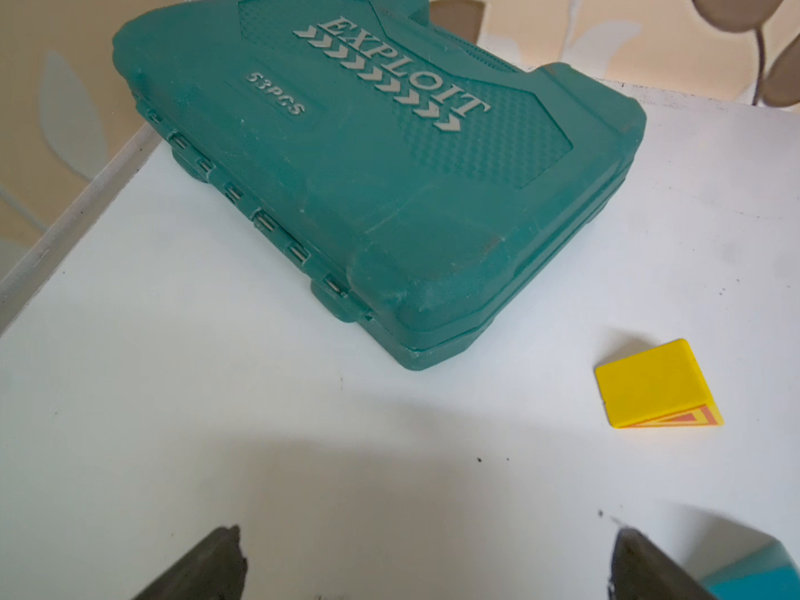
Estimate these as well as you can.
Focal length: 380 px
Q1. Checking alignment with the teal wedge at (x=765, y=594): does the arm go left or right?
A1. right

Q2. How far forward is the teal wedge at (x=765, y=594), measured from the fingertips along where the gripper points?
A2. around 1.1cm

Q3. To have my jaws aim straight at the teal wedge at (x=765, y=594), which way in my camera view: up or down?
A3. down

